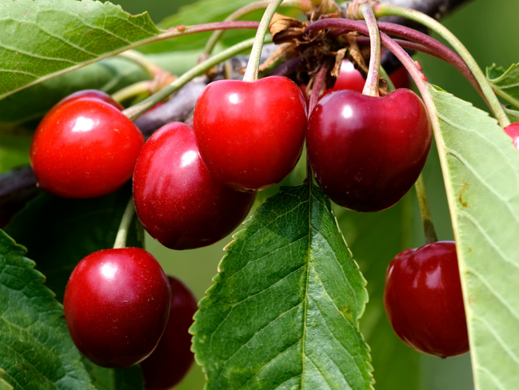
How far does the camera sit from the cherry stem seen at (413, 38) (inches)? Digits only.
6.8

